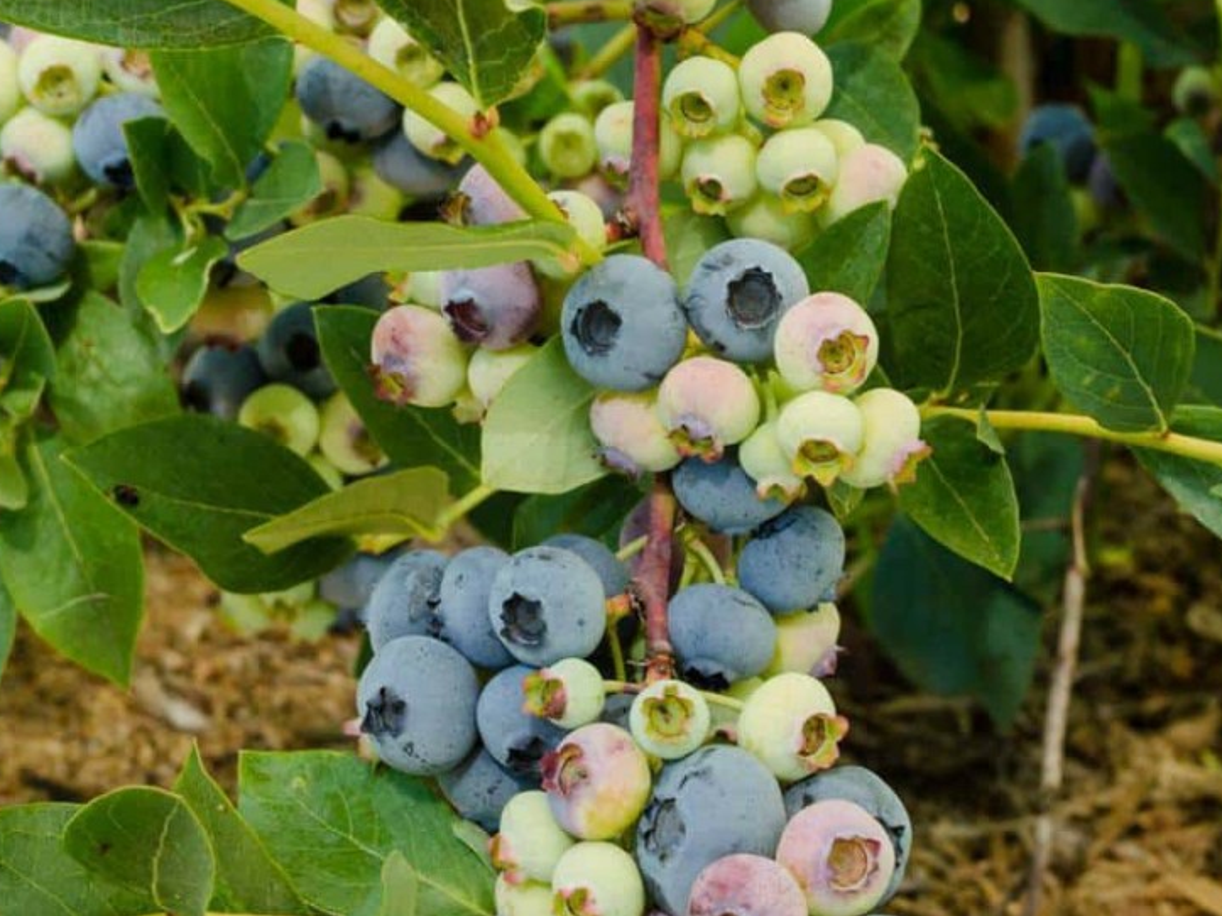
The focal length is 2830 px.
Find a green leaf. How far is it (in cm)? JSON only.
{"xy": [392, 252], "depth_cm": 26.7}
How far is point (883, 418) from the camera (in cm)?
28.2
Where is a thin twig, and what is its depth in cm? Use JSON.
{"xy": [1047, 796], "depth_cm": 39.0}
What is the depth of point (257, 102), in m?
0.341
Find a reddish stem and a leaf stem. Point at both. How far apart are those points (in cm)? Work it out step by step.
Reddish stem: at (646, 149), depth ≈ 30.2 cm
Leaf stem: at (367, 71), depth ≈ 28.2 cm
Difference across the image ≈ 2.8 cm
Depth difference = 30.2 - 28.2 = 2.0 cm
Total distance = sqrt(difference across the image^2 + depth difference^2) = sqrt(2.8^2 + 2.0^2) = 3.4 cm
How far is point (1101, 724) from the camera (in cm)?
49.2
